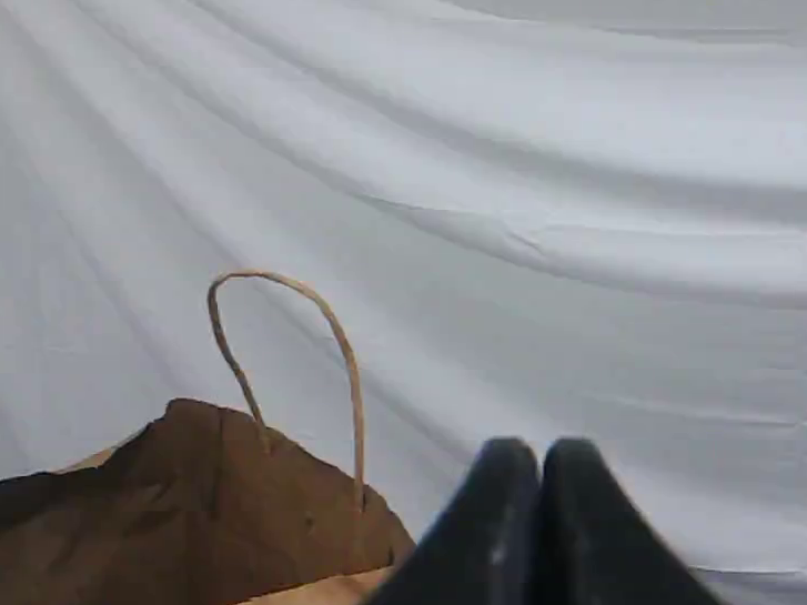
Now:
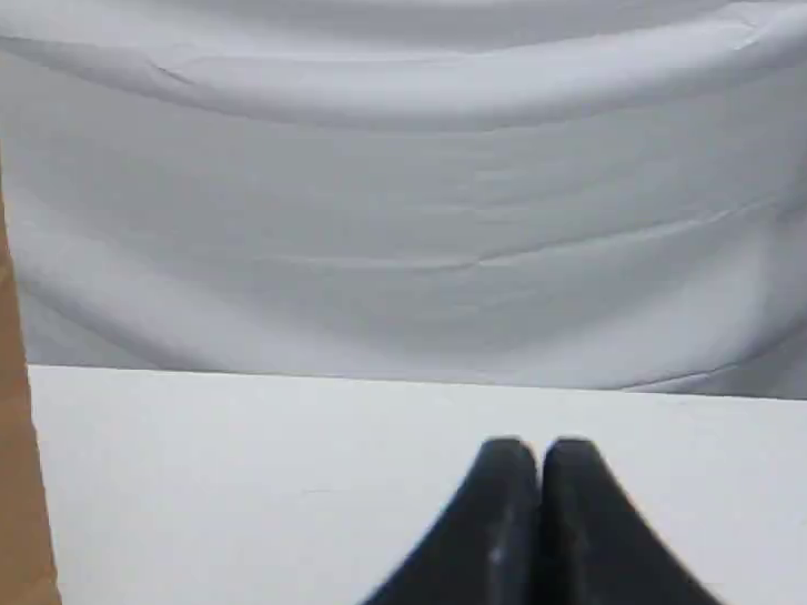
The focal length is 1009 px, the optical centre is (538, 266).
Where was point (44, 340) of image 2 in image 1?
[400, 449]
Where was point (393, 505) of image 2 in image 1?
out of view
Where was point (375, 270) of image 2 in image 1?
[698, 422]
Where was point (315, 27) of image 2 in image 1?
[658, 205]
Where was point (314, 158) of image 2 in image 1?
[647, 319]
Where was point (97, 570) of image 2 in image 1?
out of view
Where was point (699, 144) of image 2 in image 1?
out of view
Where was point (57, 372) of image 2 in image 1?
hidden
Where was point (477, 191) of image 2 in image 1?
out of view
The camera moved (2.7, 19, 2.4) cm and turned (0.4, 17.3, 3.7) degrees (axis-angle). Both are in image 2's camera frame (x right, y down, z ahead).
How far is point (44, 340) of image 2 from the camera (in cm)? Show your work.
In image 1: (400, 449)
Lens distortion: small
Corrected for the turn = (400, 449) rotated by (-0.4, -17.3, -3.7) degrees = (80, 493)
Parallax in y = 493 - 340 = 153 px
Pixels from centre = 493 - 266 = 227 px
Depth = (focal length × move down - pixels from centre × move ahead) / parallax = (1009 × 19 - 227 × 2.4) / 153 = (19171 - 544.8) / 153 = 18626.2 / 153 = 121.7 cm
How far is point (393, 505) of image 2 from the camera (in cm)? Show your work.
In image 1: out of view, so can't triangulate
Depth by eye ≈ 55.7 cm
